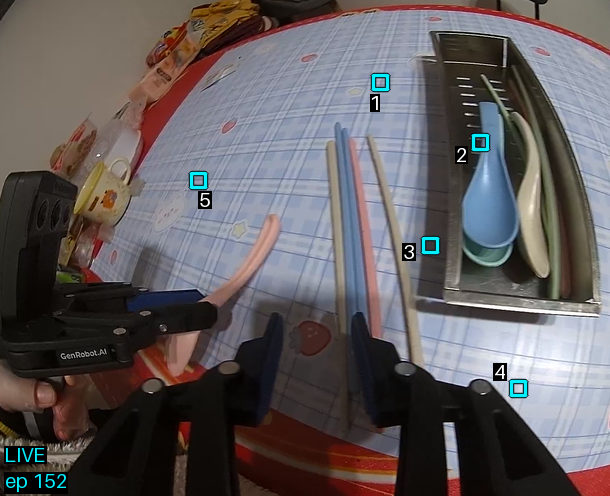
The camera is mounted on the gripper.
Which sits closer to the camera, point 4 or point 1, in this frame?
point 4

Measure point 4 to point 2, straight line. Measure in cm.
18.3

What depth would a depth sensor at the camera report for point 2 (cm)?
16.4

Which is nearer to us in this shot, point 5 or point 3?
point 3

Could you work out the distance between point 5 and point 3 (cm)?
26.7

